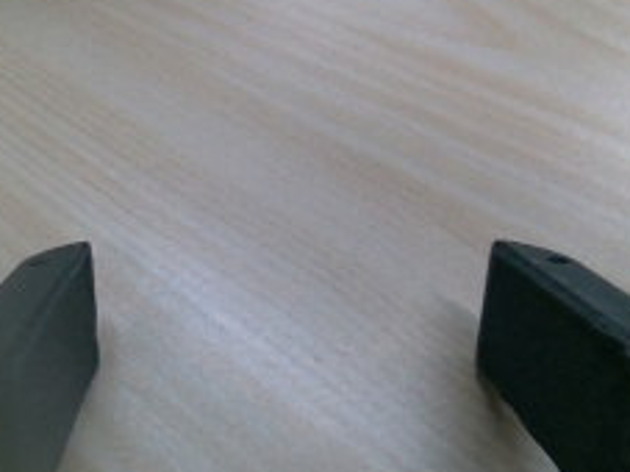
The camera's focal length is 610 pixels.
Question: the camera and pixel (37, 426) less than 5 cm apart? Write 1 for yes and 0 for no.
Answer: 0

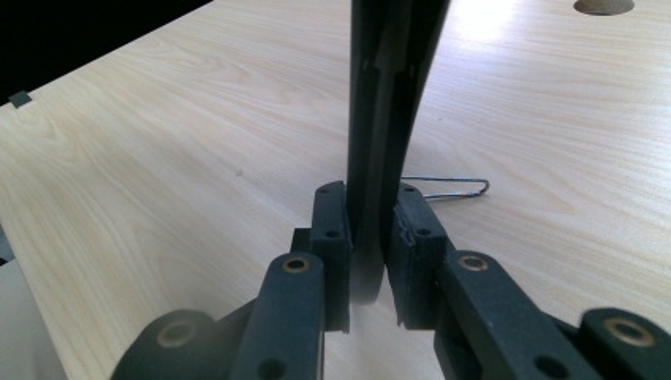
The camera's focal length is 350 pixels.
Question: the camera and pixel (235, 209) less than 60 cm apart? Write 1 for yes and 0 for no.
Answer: 1

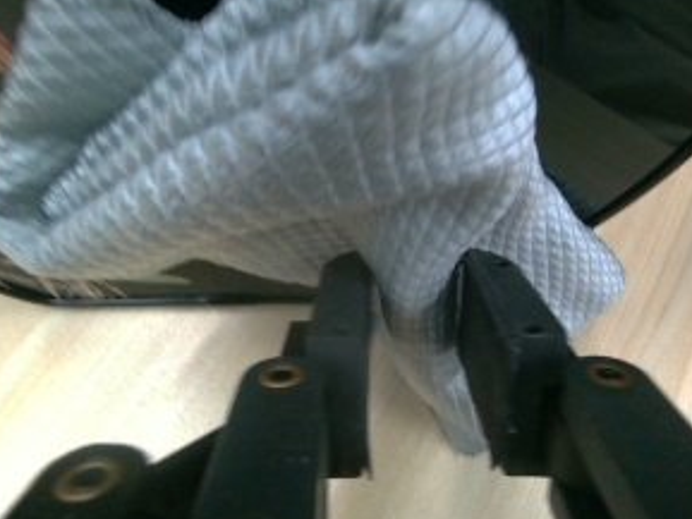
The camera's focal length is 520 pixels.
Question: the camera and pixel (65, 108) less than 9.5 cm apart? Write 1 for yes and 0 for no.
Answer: 1

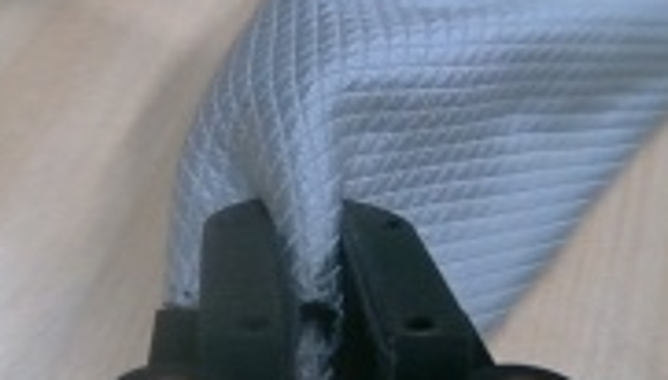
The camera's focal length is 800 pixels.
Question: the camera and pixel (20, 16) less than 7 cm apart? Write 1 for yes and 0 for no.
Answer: 0

